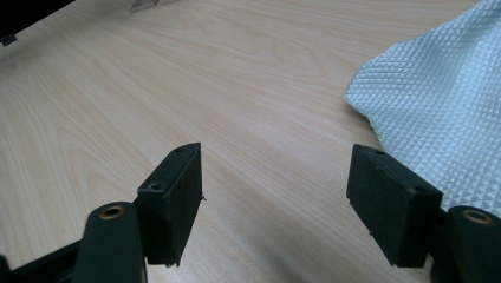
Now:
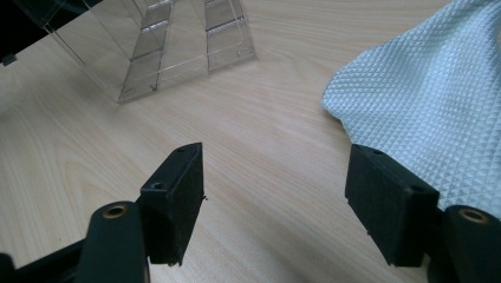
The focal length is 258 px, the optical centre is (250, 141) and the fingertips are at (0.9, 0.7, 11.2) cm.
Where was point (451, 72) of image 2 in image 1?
[490, 70]
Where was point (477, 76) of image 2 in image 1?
out of view
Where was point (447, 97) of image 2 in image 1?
[485, 97]
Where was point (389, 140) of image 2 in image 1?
[419, 141]
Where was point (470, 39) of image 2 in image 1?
out of view
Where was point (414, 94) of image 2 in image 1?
[446, 93]
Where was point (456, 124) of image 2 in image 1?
[498, 127]
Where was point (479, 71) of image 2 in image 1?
out of view
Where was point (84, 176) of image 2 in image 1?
[89, 165]
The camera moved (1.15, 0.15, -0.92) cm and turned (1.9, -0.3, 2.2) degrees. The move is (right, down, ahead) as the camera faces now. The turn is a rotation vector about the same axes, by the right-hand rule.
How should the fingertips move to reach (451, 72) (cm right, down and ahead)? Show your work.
Match in image 1: (490, 70)
Lens distortion: small
With the camera's turn undone = (490, 70) rotated by (-1.9, 0.3, -2.2) degrees = (488, 70)
Disparity in x = 488 - 451 = 37 px
Pixels from centre = 488 - 250 = 238 px
Depth = (focal length · move right - pixels from centre · move ahead) / disparity = (258 · 1.15 - 238 · (-0.92)) / 37 = (296.7 - (-218.96)) / 37 = 515.66 / 37 = 13.9 cm
Right of the camera ≈ 11.0 cm
Down from the camera ≈ -3.8 cm
From the fingertips = (right, down, depth) - fingertips = (11.0, -3.8, 13.9) - (0.9, 0.7, 11.2) = (10.1, -4.5, 2.7) cm
Between the fingers? no
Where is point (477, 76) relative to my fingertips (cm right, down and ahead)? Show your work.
Match in image 1: out of view, so can't triangulate
Depth ≈ 13.2 cm
Right of the camera ≈ 11.8 cm
Down from the camera ≈ -3.4 cm
From the fingertips = (right, down, depth) - fingertips = (11.8, -3.4, 13.2) - (0.9, 0.7, 11.2) = (10.9, -4.1, 2.0) cm
Between the fingers? no
